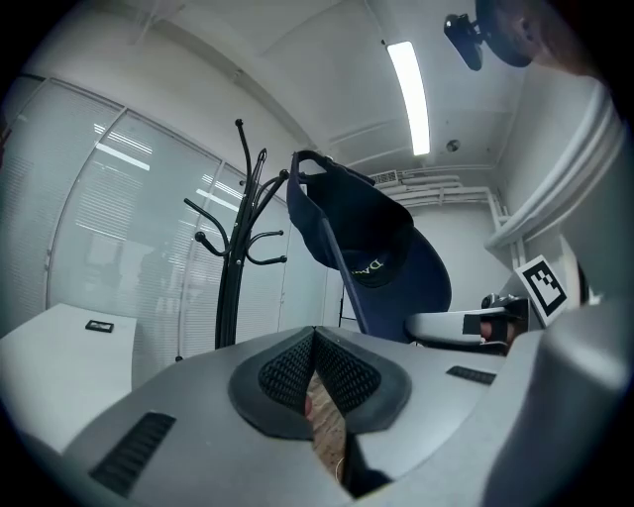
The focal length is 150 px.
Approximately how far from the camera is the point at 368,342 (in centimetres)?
7.5

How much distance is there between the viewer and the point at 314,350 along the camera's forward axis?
0.095 m

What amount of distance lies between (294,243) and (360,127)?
6.578ft

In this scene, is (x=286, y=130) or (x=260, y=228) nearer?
(x=260, y=228)

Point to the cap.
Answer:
(370,258)

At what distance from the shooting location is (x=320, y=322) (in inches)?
99.42

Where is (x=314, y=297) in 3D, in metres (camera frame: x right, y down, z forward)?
(-0.013, 0.758, 2.426)

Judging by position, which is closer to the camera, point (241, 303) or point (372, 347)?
point (372, 347)

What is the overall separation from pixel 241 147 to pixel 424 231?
120.01 inches

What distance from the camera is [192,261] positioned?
102.4 centimetres

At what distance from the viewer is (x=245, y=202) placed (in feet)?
1.296

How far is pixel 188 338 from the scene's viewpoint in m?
0.897

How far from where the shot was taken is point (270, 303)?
1.682 metres

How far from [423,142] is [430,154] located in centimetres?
97.2

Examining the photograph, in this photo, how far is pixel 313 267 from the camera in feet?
8.105

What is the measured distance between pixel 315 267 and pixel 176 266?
193.8cm

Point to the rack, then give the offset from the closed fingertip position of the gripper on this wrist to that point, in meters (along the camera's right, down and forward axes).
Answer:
[236, 249], offset (-0.217, -0.062, 0.258)

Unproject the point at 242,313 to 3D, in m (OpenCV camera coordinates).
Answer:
(-0.739, 0.620, 1.362)
